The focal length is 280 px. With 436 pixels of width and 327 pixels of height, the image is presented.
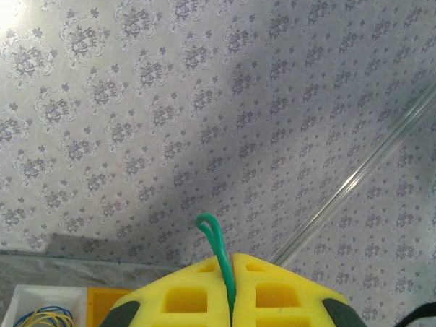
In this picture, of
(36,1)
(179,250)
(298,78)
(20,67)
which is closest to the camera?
(36,1)

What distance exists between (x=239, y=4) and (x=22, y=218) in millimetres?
604

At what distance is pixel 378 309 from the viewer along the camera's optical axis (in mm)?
772

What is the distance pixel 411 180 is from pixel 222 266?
905 millimetres

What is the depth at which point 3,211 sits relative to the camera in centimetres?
56.9

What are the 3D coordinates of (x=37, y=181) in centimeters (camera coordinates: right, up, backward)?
(-35.5, -3.5, -55.8)

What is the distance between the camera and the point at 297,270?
3.323 ft

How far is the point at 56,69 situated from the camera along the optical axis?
1.498 ft

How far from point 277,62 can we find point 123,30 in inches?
12.12

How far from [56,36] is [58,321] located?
19.72 inches

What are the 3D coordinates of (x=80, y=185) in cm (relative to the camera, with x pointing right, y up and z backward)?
(-28.8, -4.7, -59.7)

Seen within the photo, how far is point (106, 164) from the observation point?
1.932ft

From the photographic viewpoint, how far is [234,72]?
56.7 centimetres

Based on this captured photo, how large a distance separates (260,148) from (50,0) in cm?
50.5

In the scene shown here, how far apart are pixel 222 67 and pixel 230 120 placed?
0.12m

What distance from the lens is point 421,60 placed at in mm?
733

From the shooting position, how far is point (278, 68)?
0.60 meters

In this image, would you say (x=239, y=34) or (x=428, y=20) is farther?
(x=428, y=20)

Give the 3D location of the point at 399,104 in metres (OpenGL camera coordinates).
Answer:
(0.527, 0.172, -0.803)

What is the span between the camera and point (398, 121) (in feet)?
2.74

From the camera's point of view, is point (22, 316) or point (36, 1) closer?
point (36, 1)

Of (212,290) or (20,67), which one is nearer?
(212,290)

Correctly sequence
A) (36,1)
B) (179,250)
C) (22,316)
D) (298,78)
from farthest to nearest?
(179,250), (298,78), (22,316), (36,1)
